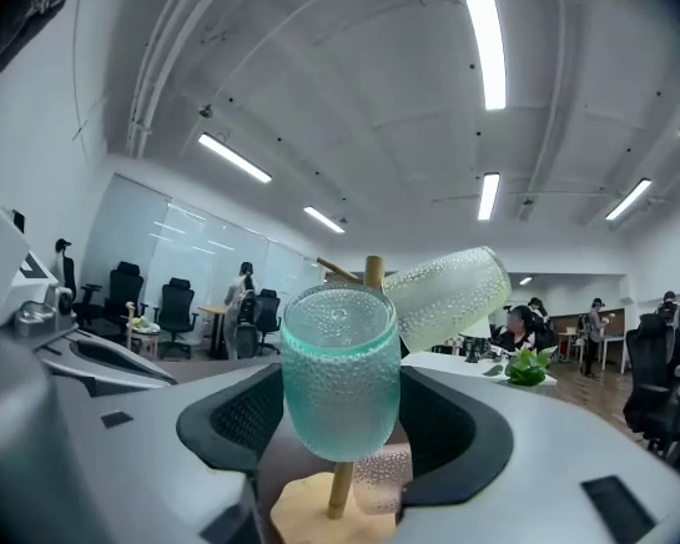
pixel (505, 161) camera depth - 220.6 cm.
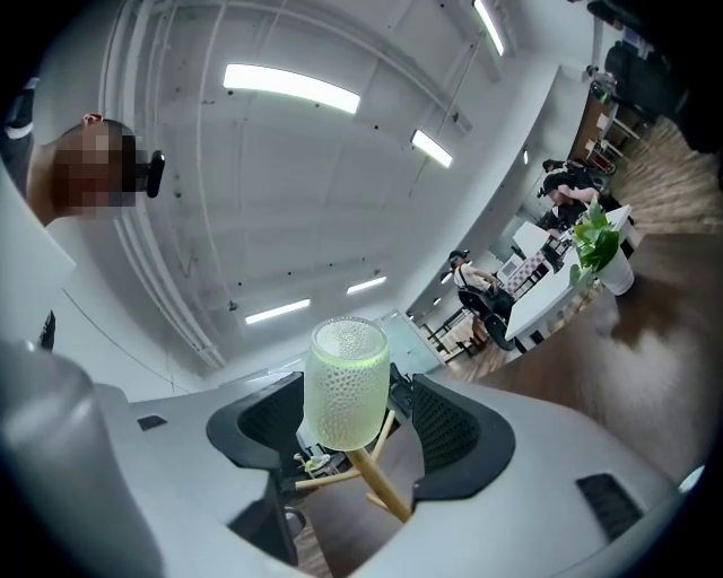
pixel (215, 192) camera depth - 165.8 cm.
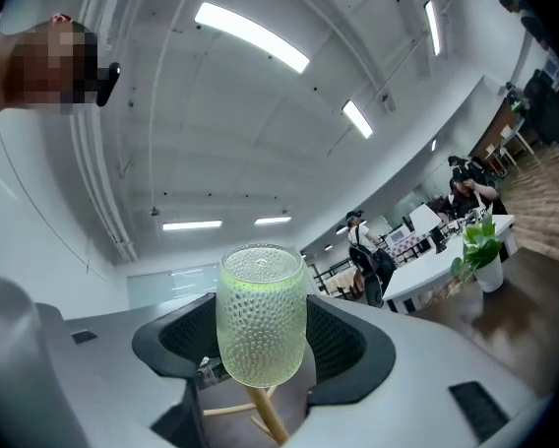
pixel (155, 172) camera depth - 218.1 cm.
